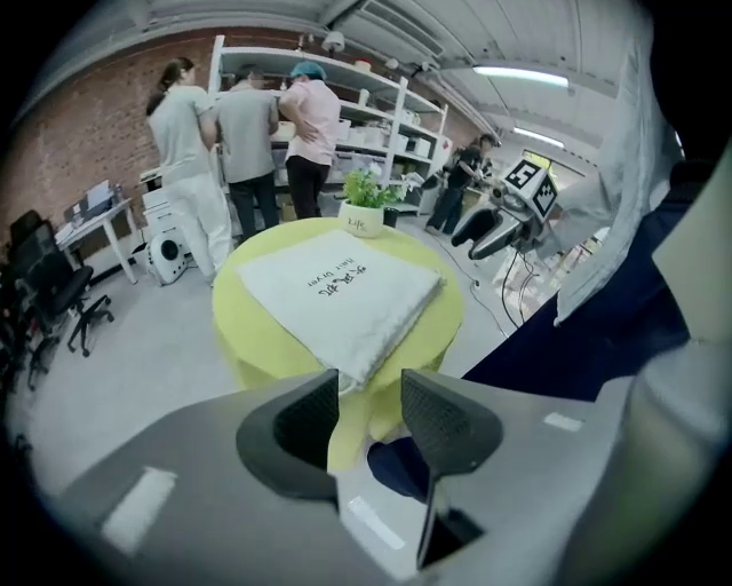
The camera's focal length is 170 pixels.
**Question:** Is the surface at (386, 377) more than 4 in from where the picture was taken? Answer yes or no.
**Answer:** yes

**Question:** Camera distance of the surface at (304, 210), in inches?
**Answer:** 47.7 in

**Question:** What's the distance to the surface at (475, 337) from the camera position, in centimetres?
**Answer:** 113.0 cm

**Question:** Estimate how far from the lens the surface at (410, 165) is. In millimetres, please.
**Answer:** 2503 mm

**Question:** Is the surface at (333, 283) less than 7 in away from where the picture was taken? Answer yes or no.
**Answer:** no

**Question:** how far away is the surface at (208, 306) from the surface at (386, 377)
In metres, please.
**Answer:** 1.392 m

